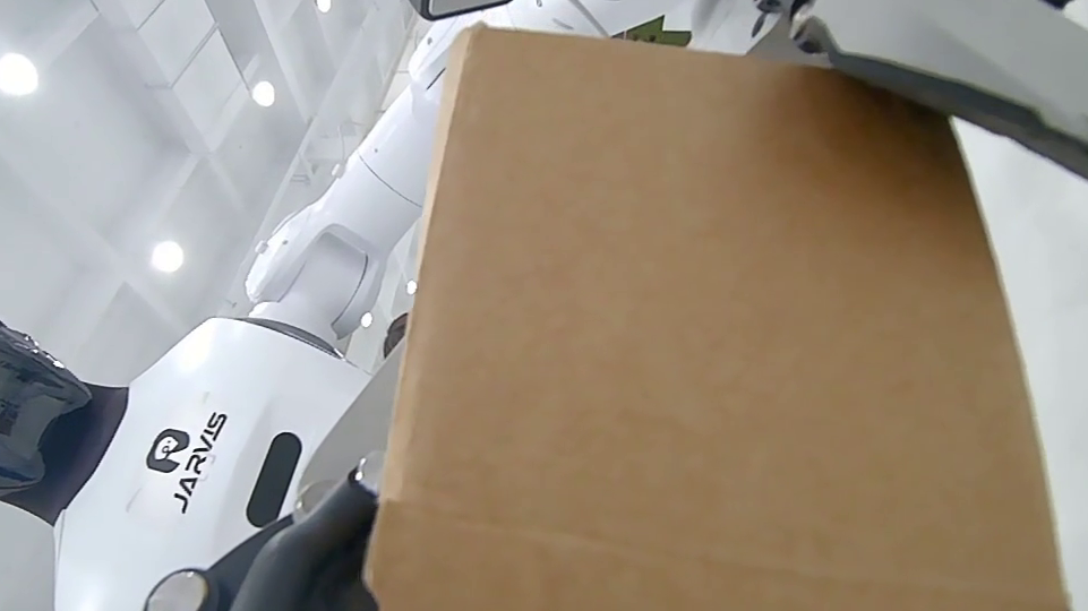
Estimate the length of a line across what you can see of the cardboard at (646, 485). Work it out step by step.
Physical size ≈ 7.0 cm
Opposite edges: (385, 485), (1044, 485)
Size in the image = 1044 - 385 = 659 px
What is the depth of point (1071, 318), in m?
0.234
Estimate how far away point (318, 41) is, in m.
5.165
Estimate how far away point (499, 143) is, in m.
0.078
